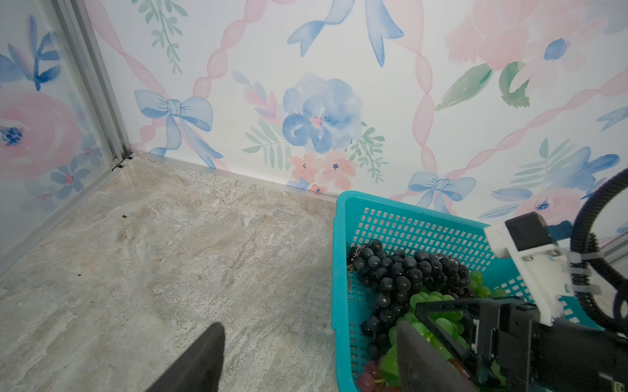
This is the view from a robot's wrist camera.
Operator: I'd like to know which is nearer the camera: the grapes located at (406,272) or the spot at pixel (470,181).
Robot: the grapes located at (406,272)
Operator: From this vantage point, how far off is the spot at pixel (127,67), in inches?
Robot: 15.8 in
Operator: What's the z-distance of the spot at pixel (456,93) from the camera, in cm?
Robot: 39.7 cm
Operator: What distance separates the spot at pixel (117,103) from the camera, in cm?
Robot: 43.7 cm
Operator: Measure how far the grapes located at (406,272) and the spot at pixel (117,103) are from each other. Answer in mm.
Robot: 586 mm
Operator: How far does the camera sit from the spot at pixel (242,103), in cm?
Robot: 42.6 cm
